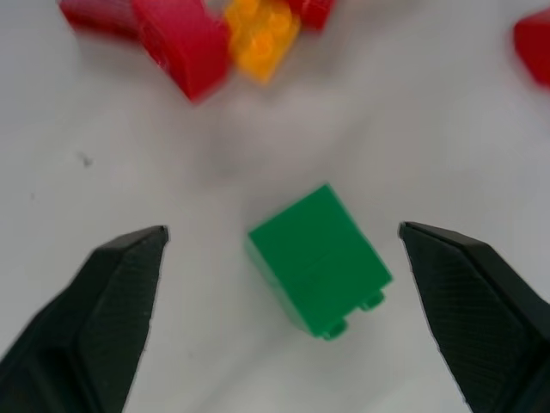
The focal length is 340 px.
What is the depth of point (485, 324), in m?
0.067
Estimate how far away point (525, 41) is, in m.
0.169
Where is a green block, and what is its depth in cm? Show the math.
Position in the image: (320, 261)
Opposite edges: (283, 209), (351, 311)
Size in pixels = sqrt((351 - 283)**2 + (311 - 209)**2) = 123 px
Actual size ~ 4.0 cm
Depth = focal length * actual size / size in pixels = 340 * 4.0 / 123 = 11.1 cm
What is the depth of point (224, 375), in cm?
12.8
